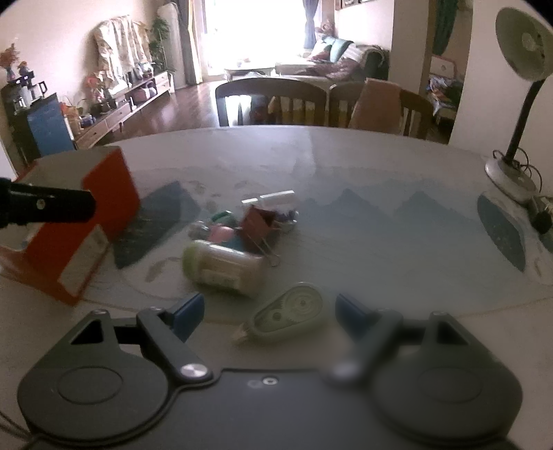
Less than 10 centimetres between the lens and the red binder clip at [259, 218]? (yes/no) no
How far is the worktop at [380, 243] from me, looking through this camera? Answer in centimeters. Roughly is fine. Roughly 31 centimetres.
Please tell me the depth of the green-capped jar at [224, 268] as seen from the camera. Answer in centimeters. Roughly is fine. Its depth is about 25 centimetres.
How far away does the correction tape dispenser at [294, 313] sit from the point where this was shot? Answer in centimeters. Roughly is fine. 24 centimetres.
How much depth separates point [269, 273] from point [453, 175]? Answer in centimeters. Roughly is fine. Roughly 14 centimetres farther from the camera.
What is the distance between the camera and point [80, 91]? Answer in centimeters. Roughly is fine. That's 204 centimetres.
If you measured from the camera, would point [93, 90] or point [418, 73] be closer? The nearer one is point [418, 73].
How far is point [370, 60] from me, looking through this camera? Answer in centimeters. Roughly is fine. 151 centimetres from the camera.
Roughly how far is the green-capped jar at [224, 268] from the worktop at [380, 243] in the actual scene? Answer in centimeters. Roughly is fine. That's roughly 20 centimetres.
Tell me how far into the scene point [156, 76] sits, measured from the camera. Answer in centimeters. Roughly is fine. Estimated at 315 centimetres.
